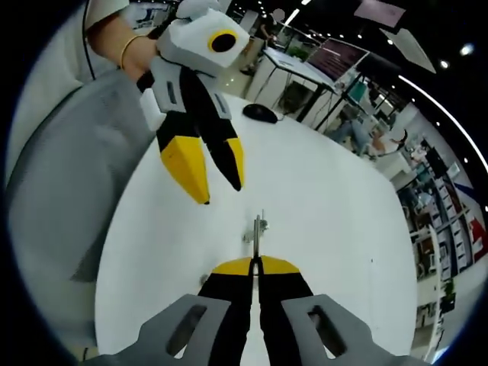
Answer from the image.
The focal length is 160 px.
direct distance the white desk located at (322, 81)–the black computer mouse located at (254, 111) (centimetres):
33.3
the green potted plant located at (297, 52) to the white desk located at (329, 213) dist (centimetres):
327.4
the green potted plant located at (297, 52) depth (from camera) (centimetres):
220.1
